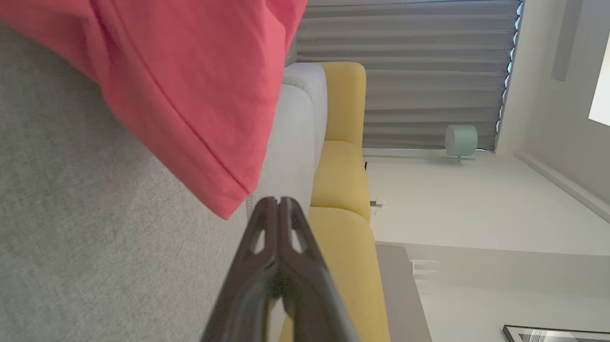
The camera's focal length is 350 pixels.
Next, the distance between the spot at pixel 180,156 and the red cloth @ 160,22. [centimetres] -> Approx. 4.3 centimetres.
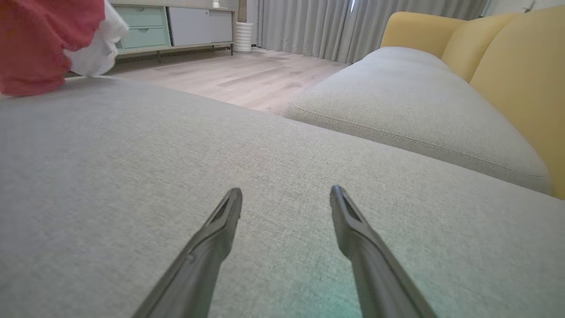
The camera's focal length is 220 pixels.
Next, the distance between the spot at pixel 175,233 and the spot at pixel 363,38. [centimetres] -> Approx. 362.4 centimetres.
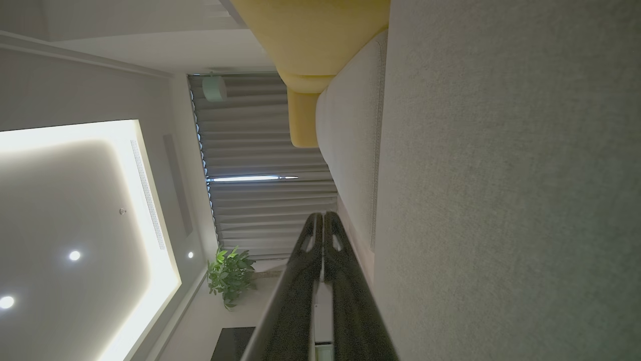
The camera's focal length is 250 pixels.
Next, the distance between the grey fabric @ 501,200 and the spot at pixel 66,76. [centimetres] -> Approx. 286.4 centimetres.
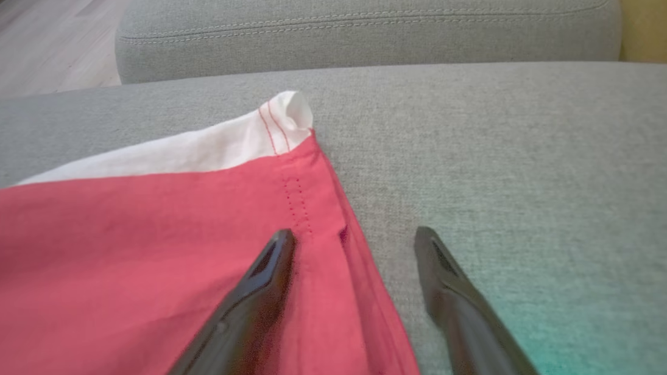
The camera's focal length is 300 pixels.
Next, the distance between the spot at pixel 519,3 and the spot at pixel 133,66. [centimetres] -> Approx. 39.2 centimetres.
